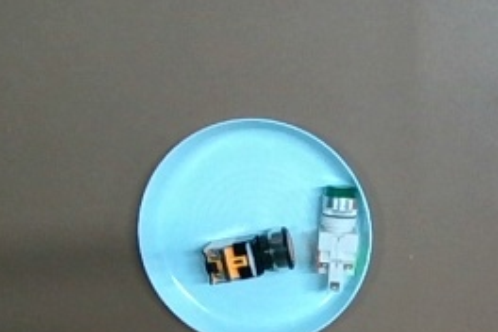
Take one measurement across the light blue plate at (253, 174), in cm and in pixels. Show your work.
Actual size ~ 18.5 cm
Opposite edges: (138, 232), (370, 232)
Apparent size = 370 - 138 = 232 px
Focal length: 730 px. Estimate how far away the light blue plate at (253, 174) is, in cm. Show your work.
Depth = focal length * actual size / apparent size = 730 * 18.5 / 232 = 58.2 cm
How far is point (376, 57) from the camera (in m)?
0.562
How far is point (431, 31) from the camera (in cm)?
55.7
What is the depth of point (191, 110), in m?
0.570
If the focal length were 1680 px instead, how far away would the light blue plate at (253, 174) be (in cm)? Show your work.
Depth = focal length * actual size / apparent size = 1680 * 18.5 / 232 = 134.0 cm
